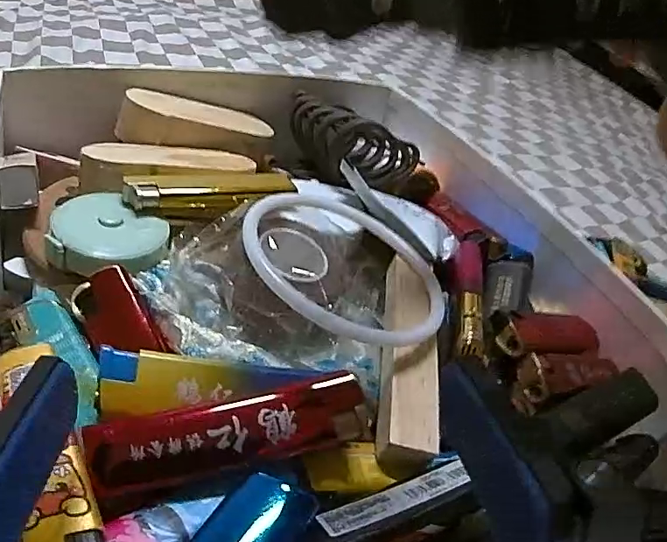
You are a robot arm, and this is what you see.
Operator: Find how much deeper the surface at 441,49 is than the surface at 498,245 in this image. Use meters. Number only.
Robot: 0.744
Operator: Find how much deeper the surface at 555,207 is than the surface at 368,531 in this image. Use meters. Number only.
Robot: 0.443
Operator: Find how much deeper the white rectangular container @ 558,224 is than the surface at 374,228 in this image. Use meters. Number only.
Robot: 0.035
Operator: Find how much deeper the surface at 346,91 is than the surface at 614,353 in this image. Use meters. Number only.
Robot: 0.108
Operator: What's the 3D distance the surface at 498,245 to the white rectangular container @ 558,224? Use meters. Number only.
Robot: 0.037
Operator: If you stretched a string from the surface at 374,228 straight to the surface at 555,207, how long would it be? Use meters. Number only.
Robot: 0.418
